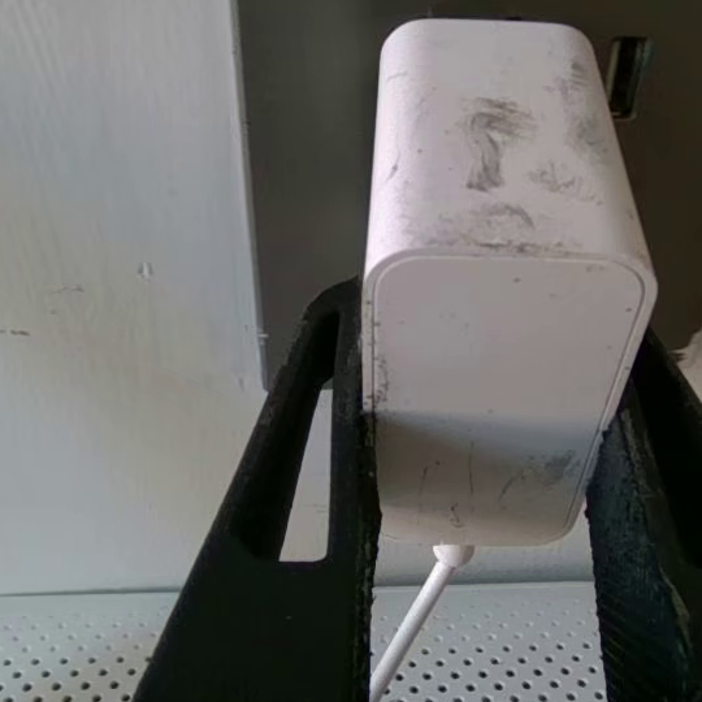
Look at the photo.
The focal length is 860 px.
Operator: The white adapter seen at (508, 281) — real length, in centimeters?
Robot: Estimated 7 centimeters.
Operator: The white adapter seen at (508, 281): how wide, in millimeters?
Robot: Approximately 31 millimeters.
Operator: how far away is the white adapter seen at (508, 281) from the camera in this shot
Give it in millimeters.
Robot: It's roughly 90 millimeters from the lens.
